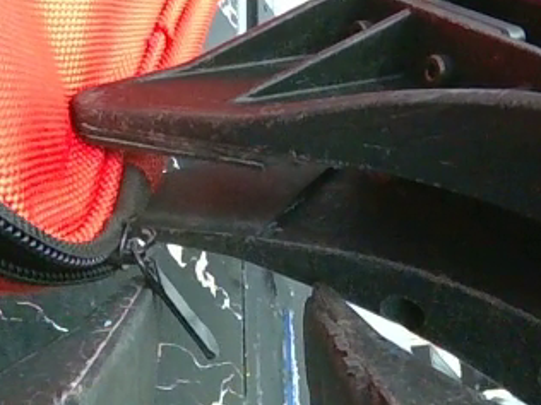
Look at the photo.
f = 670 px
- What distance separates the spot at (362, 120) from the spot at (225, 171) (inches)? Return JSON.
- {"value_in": 2.0}
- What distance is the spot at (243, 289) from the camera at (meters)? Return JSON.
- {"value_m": 0.412}
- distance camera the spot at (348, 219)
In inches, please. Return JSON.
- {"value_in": 6.0}
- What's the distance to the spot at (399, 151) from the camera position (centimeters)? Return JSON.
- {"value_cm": 12.6}
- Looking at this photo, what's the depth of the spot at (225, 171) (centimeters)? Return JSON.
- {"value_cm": 16.7}
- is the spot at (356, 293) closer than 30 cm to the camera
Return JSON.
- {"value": true}
